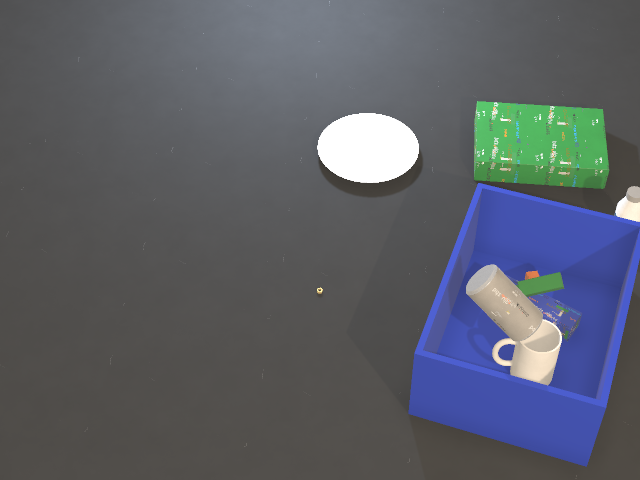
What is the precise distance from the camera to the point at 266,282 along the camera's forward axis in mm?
2077

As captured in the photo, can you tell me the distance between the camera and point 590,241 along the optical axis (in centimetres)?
200.2

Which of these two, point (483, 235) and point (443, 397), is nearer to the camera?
point (443, 397)

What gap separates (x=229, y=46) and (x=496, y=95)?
610 mm

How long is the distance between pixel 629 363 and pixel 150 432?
0.829m

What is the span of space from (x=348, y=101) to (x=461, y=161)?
29.4cm

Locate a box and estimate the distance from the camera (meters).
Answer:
(540, 145), 2.243 meters

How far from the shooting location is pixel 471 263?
210.2 cm

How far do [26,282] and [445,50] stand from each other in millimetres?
1068

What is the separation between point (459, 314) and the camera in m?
2.021

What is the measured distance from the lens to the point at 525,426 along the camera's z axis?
1.794m

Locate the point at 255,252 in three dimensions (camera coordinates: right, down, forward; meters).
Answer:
(-0.122, 0.024, 2.127)

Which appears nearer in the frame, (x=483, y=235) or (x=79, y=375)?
(x=79, y=375)

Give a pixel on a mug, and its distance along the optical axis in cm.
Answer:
(533, 360), 185.1 cm

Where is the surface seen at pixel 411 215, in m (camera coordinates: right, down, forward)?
(0.178, -0.048, 2.190)

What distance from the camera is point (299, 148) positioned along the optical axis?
231.8 cm

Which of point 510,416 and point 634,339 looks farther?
point 634,339

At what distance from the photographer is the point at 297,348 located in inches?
77.78

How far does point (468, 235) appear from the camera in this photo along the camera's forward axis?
6.479 ft
